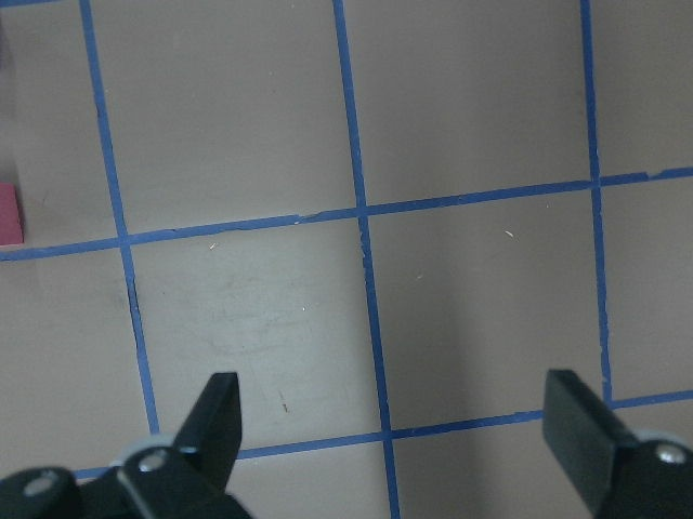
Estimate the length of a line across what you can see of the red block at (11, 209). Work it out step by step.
True size: about 5.8 cm
Edge pixels: (11, 185), (11, 244)
Apparent size = 244 - 185 = 59 px
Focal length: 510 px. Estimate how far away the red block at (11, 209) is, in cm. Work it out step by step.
Depth = focal length * true size / apparent size = 510 * 5.8 / 59 = 50.1 cm
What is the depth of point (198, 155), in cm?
49.9
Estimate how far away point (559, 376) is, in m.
0.136
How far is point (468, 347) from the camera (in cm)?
53.0
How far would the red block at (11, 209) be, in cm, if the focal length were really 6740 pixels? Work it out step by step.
Depth = focal length * true size / apparent size = 6740 * 5.8 / 59 = 662.6 cm
